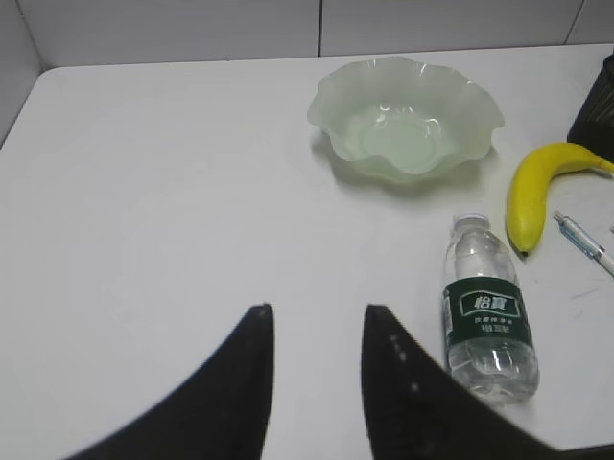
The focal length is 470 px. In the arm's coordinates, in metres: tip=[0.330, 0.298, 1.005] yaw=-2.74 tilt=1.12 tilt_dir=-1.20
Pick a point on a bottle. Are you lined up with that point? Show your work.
Bottle: pixel (488, 307)
Going straight down, the gripper lands: below the picture
Offset right in the picture ≈ 0.139 m
Offset up in the picture ≈ 0.130 m
Picture right, in the arm's axes = (cos(yaw), sin(yaw)) = (cos(-2.74), sin(-2.74)) = (-0.920, -0.391)
Picture up, in the arm's axes = (-sin(yaw), cos(yaw)) = (0.391, -0.920)
Move = offset right × picture right + offset up × picture up = 0.139 × (-0.920, -0.391) + 0.130 × (0.391, -0.920) = (-0.077, -0.174) m
Goal = tip + move = (0.330, 0.298) + (-0.077, -0.174) = (0.253, 0.124) m
Length of the move = √((-0.077)² + (-0.174)²) = 0.190 m
Lined up (within 0.02 m)? 0.190 ≥ 0.02, so no
